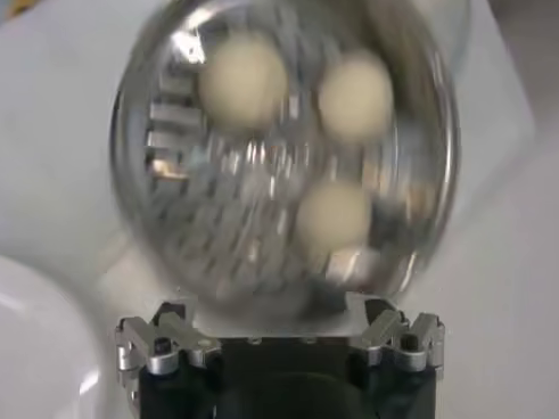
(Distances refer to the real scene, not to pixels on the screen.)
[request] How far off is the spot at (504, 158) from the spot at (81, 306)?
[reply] Around 742 mm.
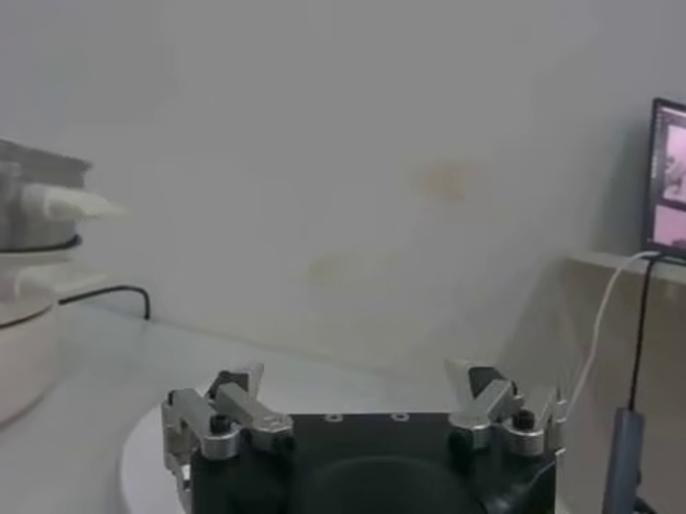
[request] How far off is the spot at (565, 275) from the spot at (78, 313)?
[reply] Around 750 mm.
